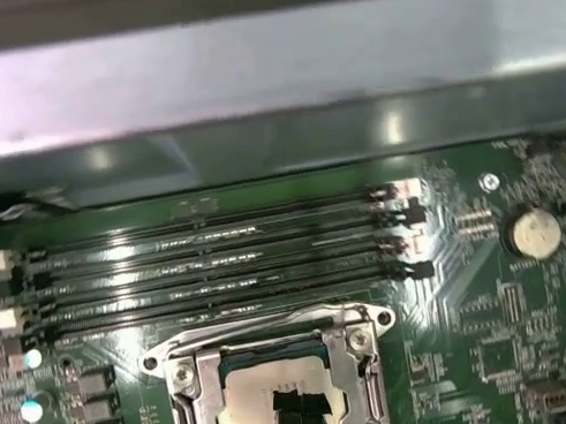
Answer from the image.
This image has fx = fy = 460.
depth to the surface at 165,310:
178 millimetres
estimated depth of the surface at 173,257:
179 millimetres
d(the surface at 125,377, the surface at 206,204):
76 millimetres
point-to-point distance the surface at 451,320–the cpu at 273,398:
80 millimetres
